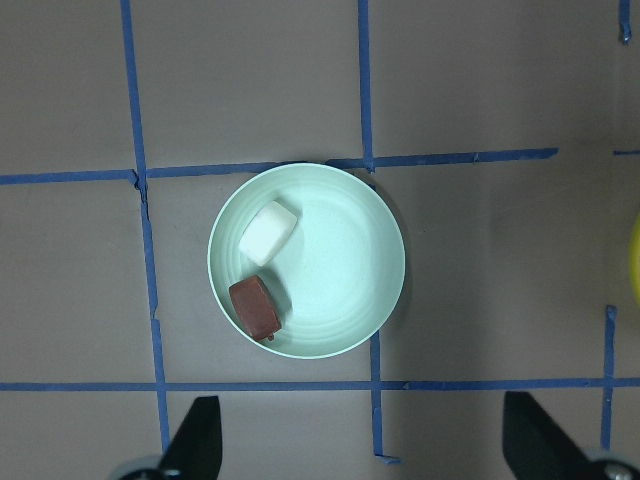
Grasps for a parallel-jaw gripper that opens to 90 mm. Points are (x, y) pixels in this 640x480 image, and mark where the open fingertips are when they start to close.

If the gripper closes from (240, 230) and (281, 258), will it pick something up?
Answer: Yes

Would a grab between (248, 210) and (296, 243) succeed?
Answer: Yes

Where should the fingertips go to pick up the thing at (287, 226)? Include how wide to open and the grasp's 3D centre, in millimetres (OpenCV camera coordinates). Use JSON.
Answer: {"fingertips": [[244, 214], [293, 248]], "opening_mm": 62, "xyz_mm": [-61, -10, 488]}

